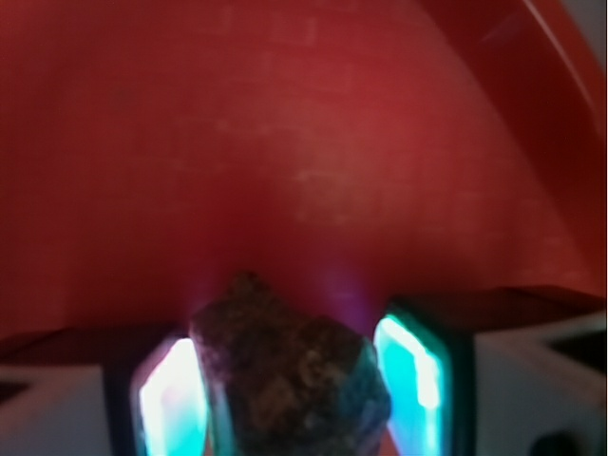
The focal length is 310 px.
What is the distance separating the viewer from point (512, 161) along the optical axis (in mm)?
69

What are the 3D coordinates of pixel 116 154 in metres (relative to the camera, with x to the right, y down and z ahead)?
(-0.035, -0.016, 0.061)

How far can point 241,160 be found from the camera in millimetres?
64

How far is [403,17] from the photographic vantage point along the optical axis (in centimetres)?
6.3

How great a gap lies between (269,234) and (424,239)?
3.5cm

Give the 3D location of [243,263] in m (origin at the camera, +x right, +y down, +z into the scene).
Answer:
(-0.010, 0.007, 0.068)

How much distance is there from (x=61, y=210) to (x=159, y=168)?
2.2 centimetres

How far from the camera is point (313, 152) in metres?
0.065

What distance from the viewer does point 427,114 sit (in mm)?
66

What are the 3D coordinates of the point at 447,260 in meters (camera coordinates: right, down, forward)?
(0.037, 0.007, 0.071)

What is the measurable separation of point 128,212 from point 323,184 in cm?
4.1

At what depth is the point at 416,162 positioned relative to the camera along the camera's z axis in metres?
0.067

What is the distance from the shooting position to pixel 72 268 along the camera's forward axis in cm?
6.4

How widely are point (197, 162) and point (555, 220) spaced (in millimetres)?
86

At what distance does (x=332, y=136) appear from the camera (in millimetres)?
65

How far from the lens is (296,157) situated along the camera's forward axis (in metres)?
0.065

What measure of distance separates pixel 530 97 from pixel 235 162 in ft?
0.220

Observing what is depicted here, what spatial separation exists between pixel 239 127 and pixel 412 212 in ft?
0.135
